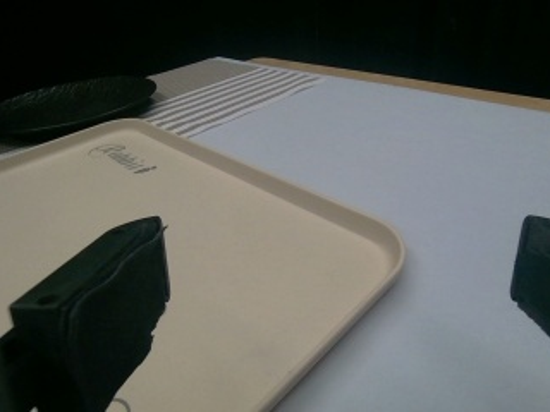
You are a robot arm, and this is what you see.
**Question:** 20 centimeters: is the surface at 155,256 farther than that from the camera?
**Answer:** no

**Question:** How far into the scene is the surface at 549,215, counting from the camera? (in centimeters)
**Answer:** 24.1 centimeters

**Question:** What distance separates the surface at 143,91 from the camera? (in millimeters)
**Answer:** 511 millimeters

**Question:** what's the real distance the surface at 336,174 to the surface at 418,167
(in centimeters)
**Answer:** 7.1 centimeters

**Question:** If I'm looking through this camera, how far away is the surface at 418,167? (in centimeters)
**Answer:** 31.1 centimeters

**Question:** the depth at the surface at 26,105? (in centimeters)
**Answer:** 52.2 centimeters

